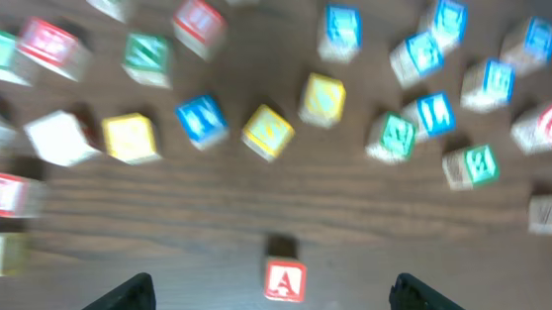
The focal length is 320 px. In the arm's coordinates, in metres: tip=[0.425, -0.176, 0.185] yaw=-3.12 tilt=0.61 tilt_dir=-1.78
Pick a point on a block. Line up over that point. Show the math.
Block: at (269, 132)
Spot straight below the gripper: (234, 245)
Error right in the image: about 0.024 m
Error up in the image: about 0.094 m
Image right, in the arm's axes = (cos(yaw), sin(yaw)) = (cos(-3.12), sin(-3.12)) = (-1.000, -0.022)
Image up, in the arm's axes = (-sin(yaw), cos(yaw)) = (0.022, -1.000)
Move = error right * image right + error up * image up = 0.024 * (-1.000, -0.022) + 0.094 * (0.022, -1.000) = (-0.022, -0.095) m
Target = tip + move = (0.425, -0.176) + (-0.022, -0.095) = (0.403, -0.271) m
Distance to move = sqrt((-0.022)^2 + (-0.095)^2) = 0.098 m
Lined up already (within 0.02 m)? 0.098 >= 0.02, so no
